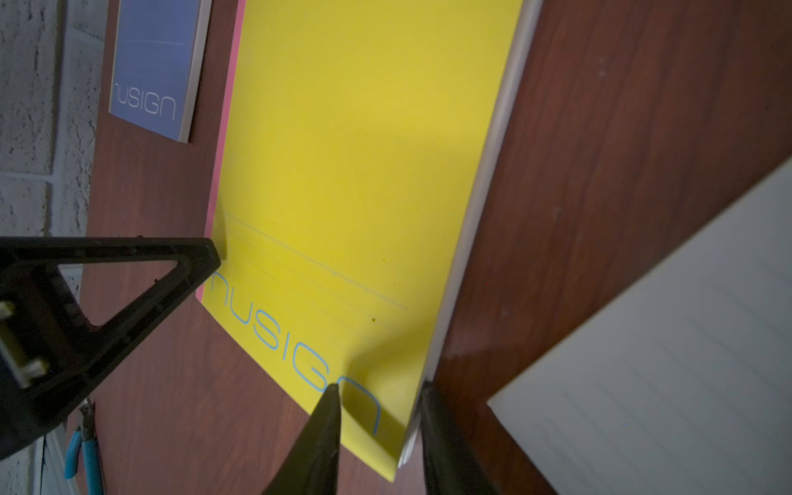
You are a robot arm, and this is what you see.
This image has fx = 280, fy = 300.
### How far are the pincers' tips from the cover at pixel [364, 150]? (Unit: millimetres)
Something like 82 millimetres.

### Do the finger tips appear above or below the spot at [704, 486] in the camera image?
The finger tips appear above the spot at [704, 486] in the camera image.

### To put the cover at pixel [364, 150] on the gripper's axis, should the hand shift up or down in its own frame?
Go up.

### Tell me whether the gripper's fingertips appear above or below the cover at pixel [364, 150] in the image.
The gripper's fingertips appear below the cover at pixel [364, 150] in the image.

